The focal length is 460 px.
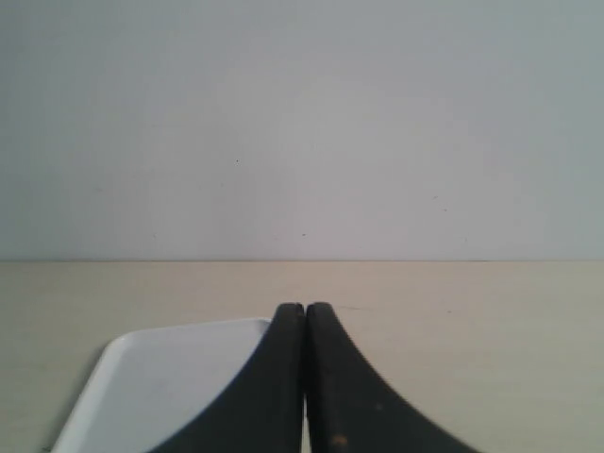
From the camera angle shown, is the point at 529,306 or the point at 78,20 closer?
the point at 529,306

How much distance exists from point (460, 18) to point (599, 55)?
0.180 meters

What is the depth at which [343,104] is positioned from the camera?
64.1cm

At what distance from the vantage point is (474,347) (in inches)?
20.06

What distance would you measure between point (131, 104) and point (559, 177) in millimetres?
611

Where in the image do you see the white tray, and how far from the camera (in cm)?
[160,377], 48.4 cm

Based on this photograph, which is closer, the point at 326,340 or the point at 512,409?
the point at 326,340

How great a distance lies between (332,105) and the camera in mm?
643

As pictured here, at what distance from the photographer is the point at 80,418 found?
43.0cm

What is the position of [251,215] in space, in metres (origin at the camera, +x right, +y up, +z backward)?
(-0.076, -0.012, -0.723)

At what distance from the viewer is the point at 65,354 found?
0.540 meters

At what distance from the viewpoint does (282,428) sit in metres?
0.066

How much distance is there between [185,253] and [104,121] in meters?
0.237

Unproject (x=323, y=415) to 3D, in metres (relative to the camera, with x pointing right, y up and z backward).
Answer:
(0.004, -0.032, -0.073)

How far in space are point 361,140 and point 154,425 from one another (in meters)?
0.434

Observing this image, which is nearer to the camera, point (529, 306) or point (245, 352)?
point (245, 352)

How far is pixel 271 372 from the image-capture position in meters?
0.083

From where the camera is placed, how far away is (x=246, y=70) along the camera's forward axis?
0.637 meters
